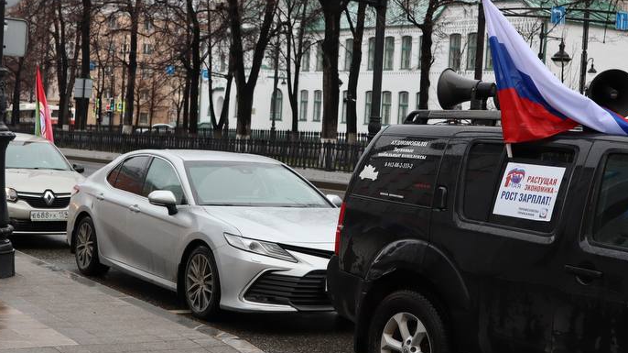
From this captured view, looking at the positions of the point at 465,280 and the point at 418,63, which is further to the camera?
the point at 418,63

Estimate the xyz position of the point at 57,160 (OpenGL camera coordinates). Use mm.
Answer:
(-3810, 231, -15468)

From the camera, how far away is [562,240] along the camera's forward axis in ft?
17.6

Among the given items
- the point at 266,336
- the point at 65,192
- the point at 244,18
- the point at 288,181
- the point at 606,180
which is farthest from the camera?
the point at 244,18

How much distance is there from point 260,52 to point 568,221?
118ft

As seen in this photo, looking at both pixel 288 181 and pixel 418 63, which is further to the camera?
pixel 418 63

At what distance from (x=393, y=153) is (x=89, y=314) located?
3.04 metres

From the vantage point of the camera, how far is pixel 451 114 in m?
6.42

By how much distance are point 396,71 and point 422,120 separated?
240ft

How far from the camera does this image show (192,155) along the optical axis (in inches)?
415

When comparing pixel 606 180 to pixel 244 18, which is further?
pixel 244 18

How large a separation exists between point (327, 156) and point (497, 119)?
1015 inches

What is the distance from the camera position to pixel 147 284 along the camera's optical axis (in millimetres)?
10917

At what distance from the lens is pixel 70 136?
161ft

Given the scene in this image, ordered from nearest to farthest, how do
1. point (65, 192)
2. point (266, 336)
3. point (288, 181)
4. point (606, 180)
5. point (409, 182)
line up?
point (606, 180) → point (409, 182) → point (266, 336) → point (288, 181) → point (65, 192)

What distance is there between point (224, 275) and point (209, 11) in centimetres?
3319

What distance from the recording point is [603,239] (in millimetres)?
5224

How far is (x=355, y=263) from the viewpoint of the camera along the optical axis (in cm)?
671

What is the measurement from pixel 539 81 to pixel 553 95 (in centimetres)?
13

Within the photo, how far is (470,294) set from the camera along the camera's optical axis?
5776 millimetres

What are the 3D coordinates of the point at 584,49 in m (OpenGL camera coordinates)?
(11.22, 5.30, -45.23)

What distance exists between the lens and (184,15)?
4151 cm

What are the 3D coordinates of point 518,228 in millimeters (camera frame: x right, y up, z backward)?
(1063, -272, -5642)
